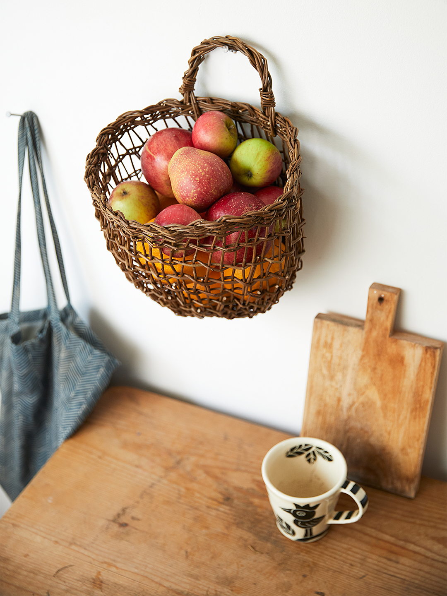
Planning a pinch grasp on the green apple at (255, 162): how wide is it?
About 6.2 centimetres across.

For a two-finger grasp, how wide is the red apple at (231, 239)?
Approximately 7.8 centimetres.

how far is it the tote bag handle at (35, 156) to the woven willow basket at (199, 269)
Estimated: 40.3 centimetres.

Please work out how wide the woven willow basket at (199, 269) is.
Somewhere near 31.2 centimetres.

The tote bag handle at (35, 156) or the green apple at (255, 162), farther from camera?
That would be the tote bag handle.

what is distance of the red apple at (231, 239) to the camera
I'd estimate 65.1 centimetres.

